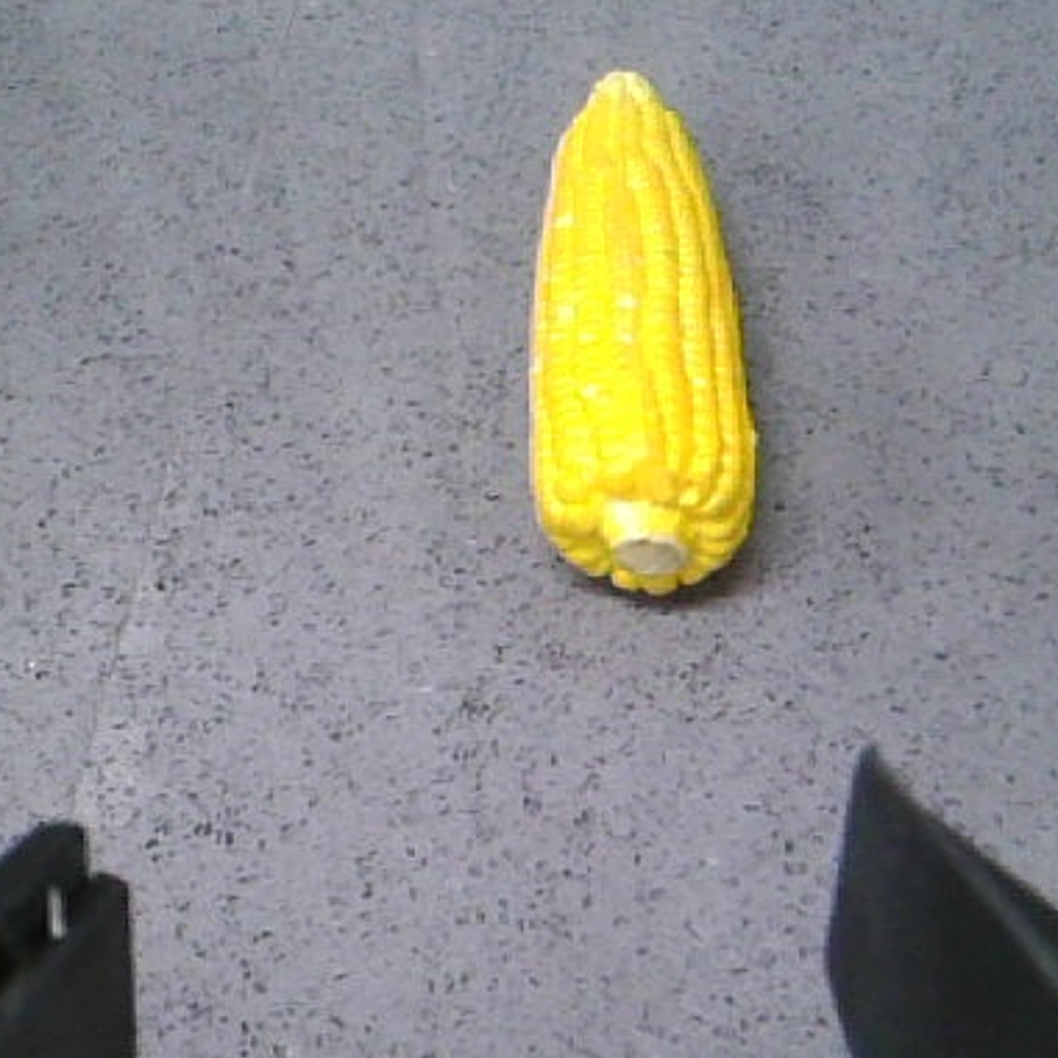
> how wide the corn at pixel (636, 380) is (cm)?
Somewhere near 4.8 cm.
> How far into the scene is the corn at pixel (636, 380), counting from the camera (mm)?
Roughly 300 mm.
